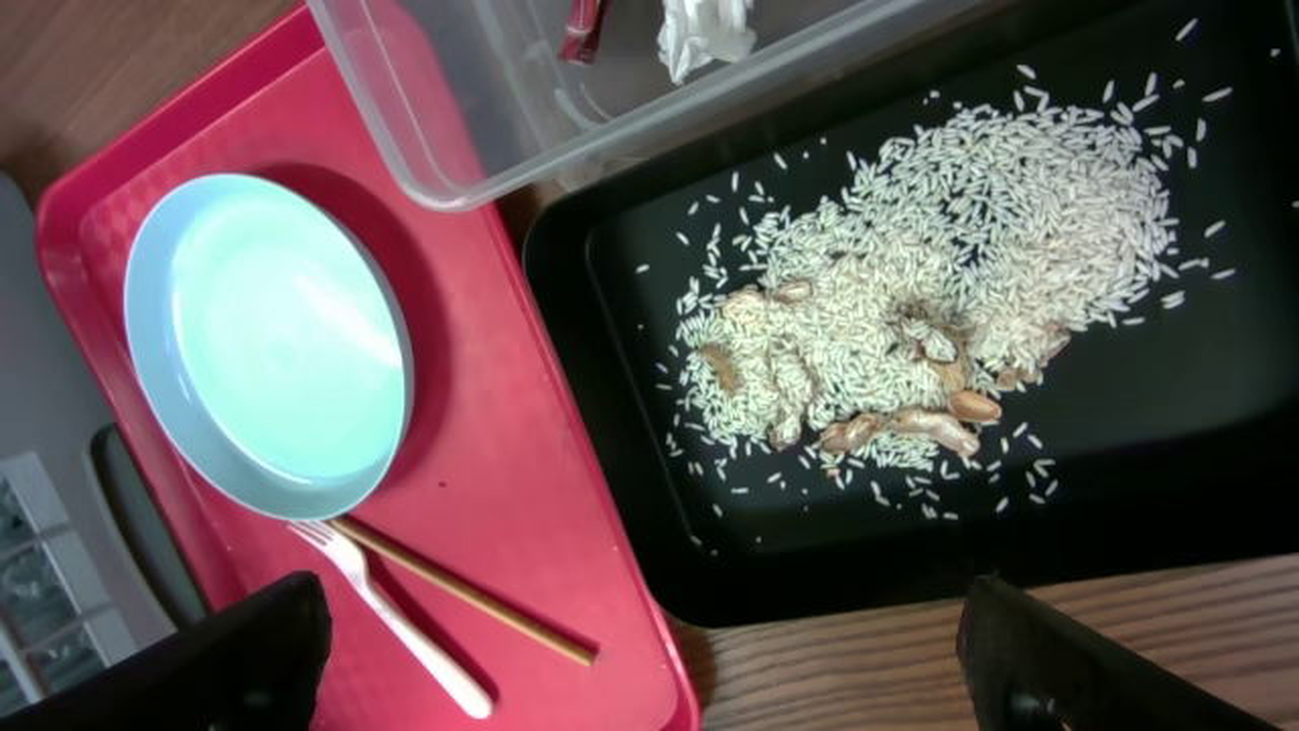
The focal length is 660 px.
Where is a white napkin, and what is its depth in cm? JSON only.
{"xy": [705, 33], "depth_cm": 22.6}
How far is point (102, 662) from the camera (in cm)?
38.2
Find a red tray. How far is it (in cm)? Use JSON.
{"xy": [494, 500], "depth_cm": 34.1}
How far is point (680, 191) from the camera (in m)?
0.27
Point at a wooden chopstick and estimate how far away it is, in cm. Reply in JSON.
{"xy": [579, 652], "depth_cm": 34.5}
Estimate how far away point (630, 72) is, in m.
0.26
